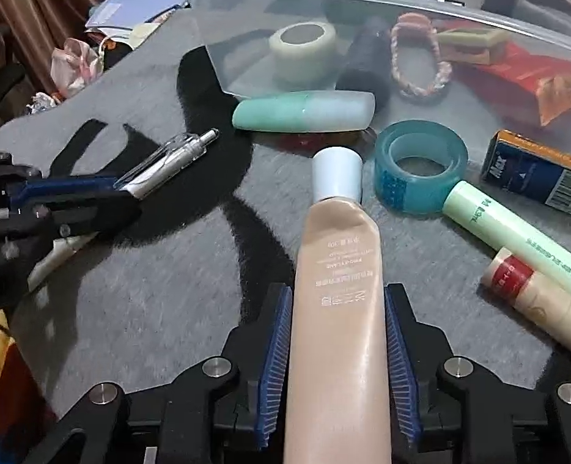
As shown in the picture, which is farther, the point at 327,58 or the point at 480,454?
the point at 327,58

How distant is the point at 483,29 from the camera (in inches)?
3.92

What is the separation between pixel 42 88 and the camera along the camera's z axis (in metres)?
1.443

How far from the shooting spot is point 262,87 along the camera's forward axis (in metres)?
0.195

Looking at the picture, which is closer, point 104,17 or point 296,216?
point 296,216

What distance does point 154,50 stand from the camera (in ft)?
0.917

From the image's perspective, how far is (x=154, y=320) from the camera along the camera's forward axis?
0.136 meters

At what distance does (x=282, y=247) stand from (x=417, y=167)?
69 mm

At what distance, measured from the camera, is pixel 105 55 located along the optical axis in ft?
2.144

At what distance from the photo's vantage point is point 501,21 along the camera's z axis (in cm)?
9.4

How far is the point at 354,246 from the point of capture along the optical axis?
4.55 inches

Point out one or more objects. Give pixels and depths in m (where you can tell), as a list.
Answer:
- teal tape roll (419, 167)
- green tube (552, 261): 0.105 m
- mint bottle (303, 112): 0.161 m
- blue staple box (540, 173): 0.124 m
- beige cream tube (336, 348): 0.096 m

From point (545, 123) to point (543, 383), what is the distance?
0.312 feet

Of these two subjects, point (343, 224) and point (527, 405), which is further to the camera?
point (343, 224)

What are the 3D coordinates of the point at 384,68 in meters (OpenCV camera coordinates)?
(0.039, -0.067, 0.140)

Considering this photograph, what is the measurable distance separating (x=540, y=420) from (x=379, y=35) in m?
0.137

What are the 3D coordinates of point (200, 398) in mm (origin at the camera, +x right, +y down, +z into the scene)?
(-18, 34, 71)

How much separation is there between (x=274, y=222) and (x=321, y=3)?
0.091m
